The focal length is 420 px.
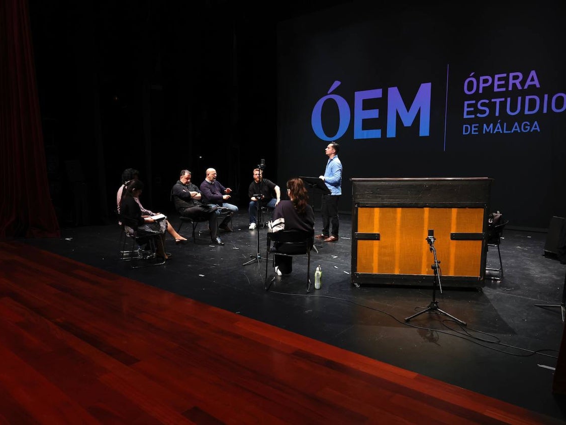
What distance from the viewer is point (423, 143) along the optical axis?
8.88 meters

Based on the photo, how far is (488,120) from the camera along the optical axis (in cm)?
810

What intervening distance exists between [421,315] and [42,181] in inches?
272

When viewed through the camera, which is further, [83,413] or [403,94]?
[403,94]

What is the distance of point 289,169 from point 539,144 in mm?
5571

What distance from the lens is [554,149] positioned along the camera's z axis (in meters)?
7.59

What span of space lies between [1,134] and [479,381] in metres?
8.10

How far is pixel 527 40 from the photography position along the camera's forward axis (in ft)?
25.1

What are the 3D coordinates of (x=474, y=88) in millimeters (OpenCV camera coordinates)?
(3714, -2404, 8176)

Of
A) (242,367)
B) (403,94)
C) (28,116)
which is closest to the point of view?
(242,367)

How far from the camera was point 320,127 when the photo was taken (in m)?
10.3

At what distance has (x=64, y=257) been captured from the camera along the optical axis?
5.85m

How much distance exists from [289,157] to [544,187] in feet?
18.8

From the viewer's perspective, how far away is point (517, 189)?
26.2 ft

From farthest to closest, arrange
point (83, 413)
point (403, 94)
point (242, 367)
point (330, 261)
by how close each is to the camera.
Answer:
point (403, 94)
point (330, 261)
point (242, 367)
point (83, 413)

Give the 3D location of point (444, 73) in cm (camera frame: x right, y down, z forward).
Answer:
(327, -281, 851)

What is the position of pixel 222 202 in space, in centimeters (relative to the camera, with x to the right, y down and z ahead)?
(-106, -18, 725)

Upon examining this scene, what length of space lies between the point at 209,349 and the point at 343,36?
8.57 m

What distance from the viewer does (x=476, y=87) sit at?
8.16 metres

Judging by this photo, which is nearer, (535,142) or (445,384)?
(445,384)

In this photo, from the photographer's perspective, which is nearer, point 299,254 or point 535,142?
point 299,254

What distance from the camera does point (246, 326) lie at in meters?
3.45

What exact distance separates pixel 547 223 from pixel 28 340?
27.0ft
